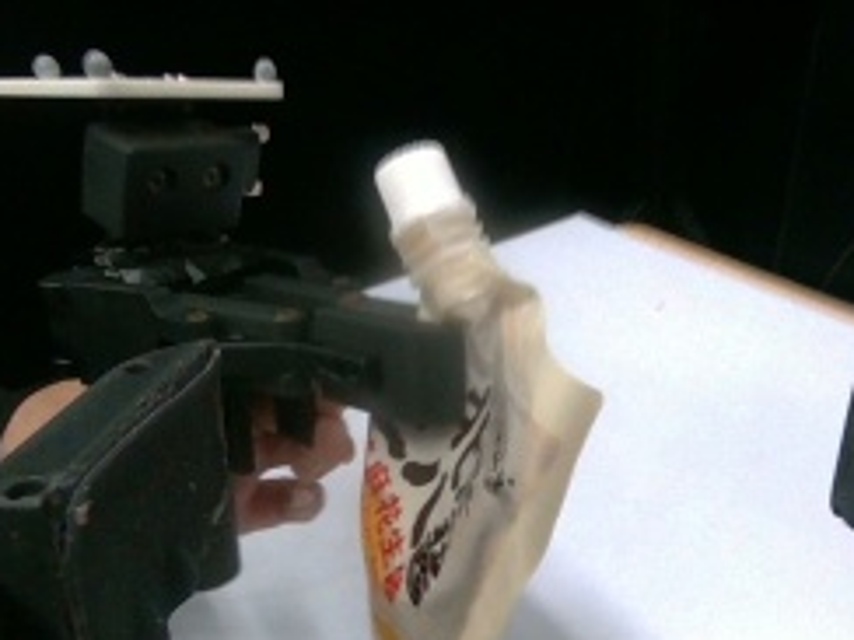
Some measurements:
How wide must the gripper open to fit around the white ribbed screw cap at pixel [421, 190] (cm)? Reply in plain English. Edge to edge, the white ribbed screw cap at pixel [421, 190] spans 1.5 centimetres.
